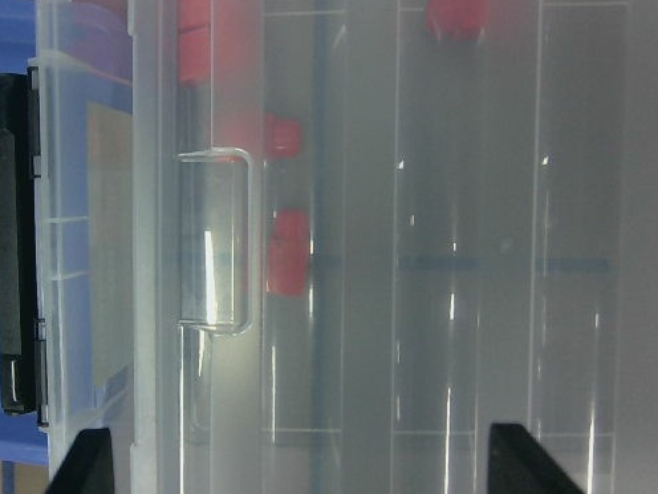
What is the two-direction offset between the gripper axis and the black latch located at x=13, y=92? [cm] Roughly is fine. Count right and up as positive.
-13, 10
